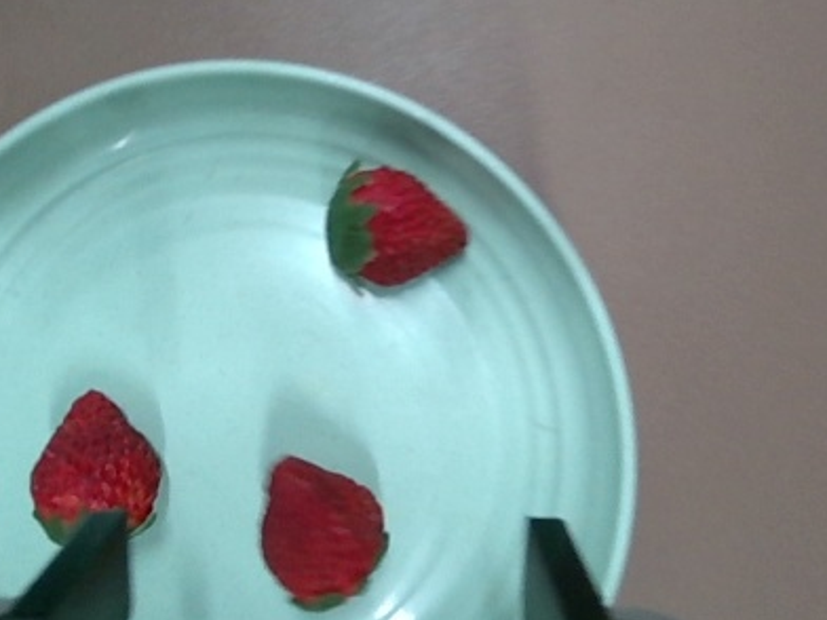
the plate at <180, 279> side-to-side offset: Left: 4.4 centimetres
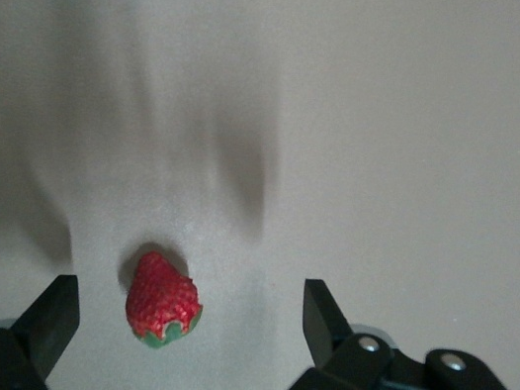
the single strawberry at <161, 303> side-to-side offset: Left: 1.1 centimetres
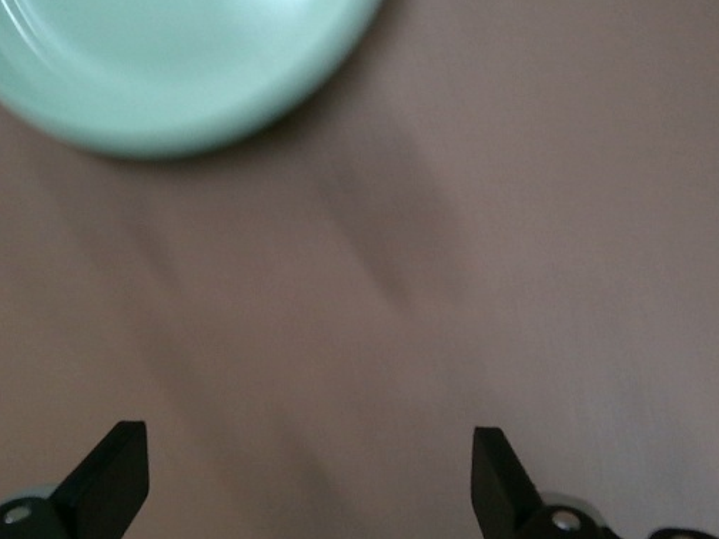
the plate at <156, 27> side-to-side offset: Left: 6.5 centimetres
